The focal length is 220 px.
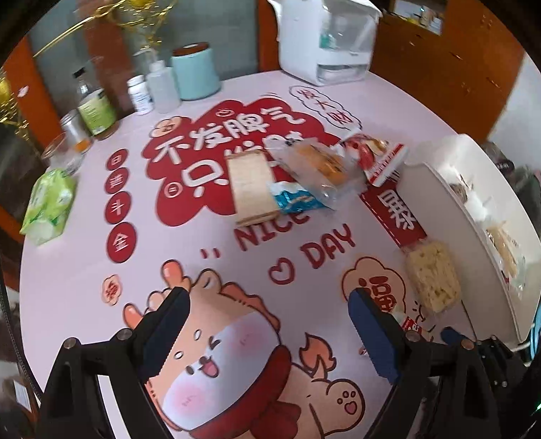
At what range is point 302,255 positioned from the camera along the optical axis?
247 mm

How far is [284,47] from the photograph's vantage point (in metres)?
0.453

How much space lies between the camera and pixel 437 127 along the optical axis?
1.475 ft

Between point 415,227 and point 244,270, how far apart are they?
0.821 feet

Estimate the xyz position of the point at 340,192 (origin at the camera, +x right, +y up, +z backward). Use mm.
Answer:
(81, 32, -244)

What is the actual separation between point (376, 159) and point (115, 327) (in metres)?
0.405

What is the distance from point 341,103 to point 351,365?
20.45 inches

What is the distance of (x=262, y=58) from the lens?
1.772ft

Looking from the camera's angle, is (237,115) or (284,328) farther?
(237,115)

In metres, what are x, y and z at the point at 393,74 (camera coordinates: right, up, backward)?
(1.181, 1.410, -1.501)

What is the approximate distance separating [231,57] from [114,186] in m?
0.494

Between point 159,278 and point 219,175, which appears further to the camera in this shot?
point 219,175

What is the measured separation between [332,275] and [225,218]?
0.148m

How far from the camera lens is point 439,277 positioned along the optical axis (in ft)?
0.649

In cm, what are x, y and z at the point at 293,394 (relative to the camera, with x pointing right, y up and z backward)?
(2.4, -17.3, -16.4)

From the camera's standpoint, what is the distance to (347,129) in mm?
388

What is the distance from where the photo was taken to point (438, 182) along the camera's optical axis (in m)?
0.207

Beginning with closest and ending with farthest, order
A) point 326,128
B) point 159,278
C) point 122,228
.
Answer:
point 159,278
point 122,228
point 326,128

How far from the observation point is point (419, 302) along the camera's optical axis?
8.32 inches

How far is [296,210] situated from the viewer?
0.259m

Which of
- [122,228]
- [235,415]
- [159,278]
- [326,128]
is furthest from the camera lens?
[326,128]

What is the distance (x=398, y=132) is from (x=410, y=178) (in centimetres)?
22.0

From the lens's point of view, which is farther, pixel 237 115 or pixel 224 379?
pixel 237 115
